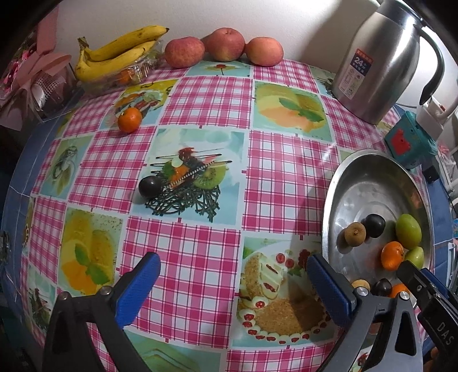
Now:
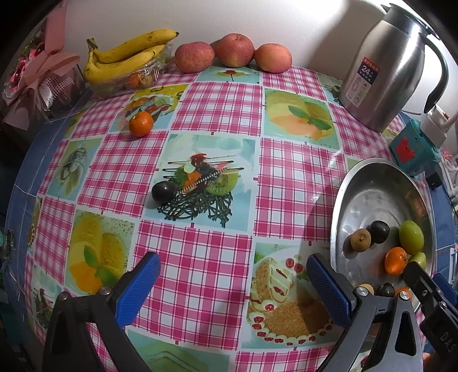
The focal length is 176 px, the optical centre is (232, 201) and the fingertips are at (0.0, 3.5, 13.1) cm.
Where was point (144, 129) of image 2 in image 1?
[132, 125]
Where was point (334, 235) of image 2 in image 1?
[327, 229]
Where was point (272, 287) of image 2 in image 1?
[262, 283]
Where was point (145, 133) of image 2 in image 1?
[133, 128]
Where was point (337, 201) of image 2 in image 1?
[329, 193]
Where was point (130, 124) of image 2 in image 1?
[119, 120]
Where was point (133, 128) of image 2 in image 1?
[121, 125]
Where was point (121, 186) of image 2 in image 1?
[110, 182]
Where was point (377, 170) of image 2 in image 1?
[371, 162]
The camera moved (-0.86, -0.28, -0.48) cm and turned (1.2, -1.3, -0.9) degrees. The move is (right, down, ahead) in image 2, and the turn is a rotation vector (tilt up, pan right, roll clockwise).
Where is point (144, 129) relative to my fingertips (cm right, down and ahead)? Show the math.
Same point in image 1: (132, 125)
Lens distortion: too large to triangulate
Depth by eye ≈ 20.1 cm
Right of the camera ≈ -11.8 cm
Down from the camera ≈ -9.6 cm
Offset = (right, down, depth) - fingertips = (-11.8, -9.6, 20.1) - (0.0, 3.5, 13.1) = (-11.8, -13.1, 7.0) cm
Would closing now pinch that exact spot? no
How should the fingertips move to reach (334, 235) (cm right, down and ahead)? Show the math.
Same point in image 1: (327, 229)
Lens distortion: too large to triangulate
Depth by eye ≈ 13.8 cm
Right of the camera ≈ 9.3 cm
Down from the camera ≈ 3.1 cm
Offset = (right, down, depth) - fingertips = (9.3, 3.1, 13.8) - (0.0, 3.5, 13.1) = (9.3, -0.4, 0.7) cm
Would closing now pinch that exact spot? no
